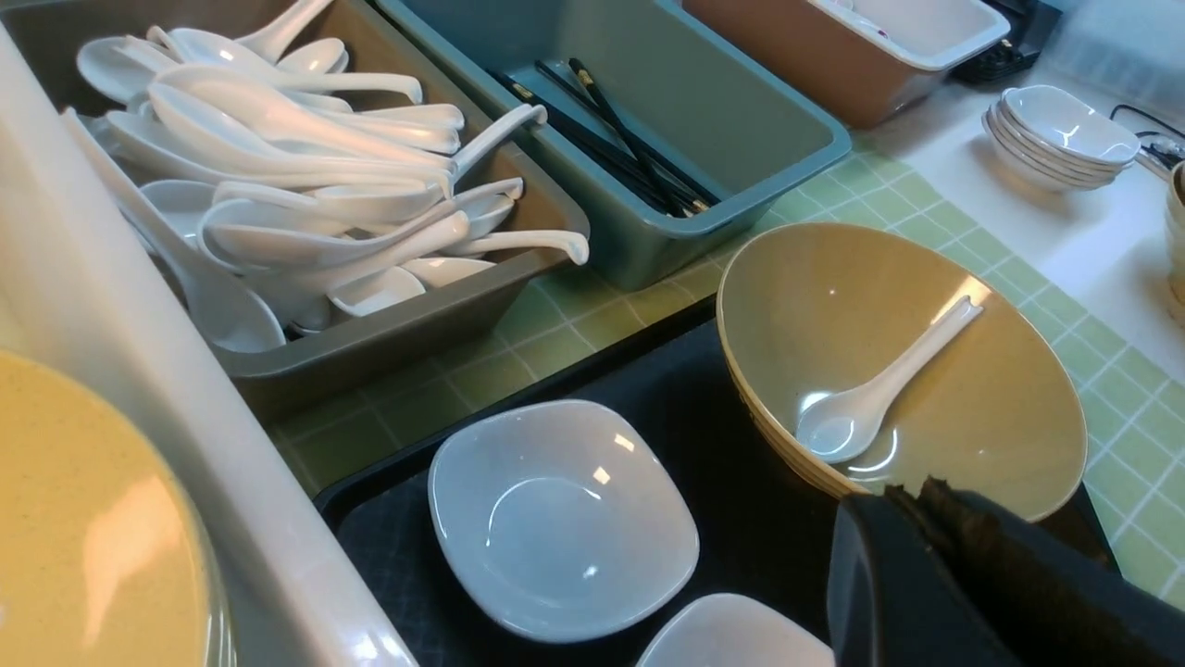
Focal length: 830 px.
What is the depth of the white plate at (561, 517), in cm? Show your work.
Physical size ≈ 12.5 cm
Opposite edges: (506, 412), (616, 631)
Apparent size = sqrt((616 - 506)^2 + (631 - 412)^2) = 245 px
Distance from the camera = focal length * physical size / apparent size = 830 * 12.5 / 245 = 42.3 cm
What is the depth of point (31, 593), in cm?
23.9
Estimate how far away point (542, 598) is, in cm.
40.7
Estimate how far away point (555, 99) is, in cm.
71.9
